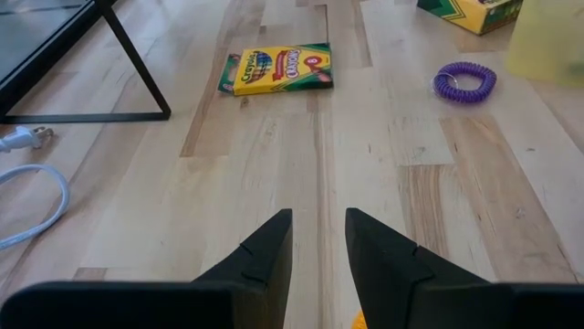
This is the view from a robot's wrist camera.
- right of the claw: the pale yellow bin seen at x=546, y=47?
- Yes
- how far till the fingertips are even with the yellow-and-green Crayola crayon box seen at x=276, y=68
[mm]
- Around 219 millimetres
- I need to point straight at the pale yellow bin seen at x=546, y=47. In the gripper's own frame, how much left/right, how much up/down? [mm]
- Right: 189 millimetres, up: 66 millimetres
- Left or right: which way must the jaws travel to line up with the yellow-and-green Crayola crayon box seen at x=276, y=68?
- Left
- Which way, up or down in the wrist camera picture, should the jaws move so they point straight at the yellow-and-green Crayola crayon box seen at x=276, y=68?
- Up
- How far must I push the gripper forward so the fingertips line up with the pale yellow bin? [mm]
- Around 154 millimetres
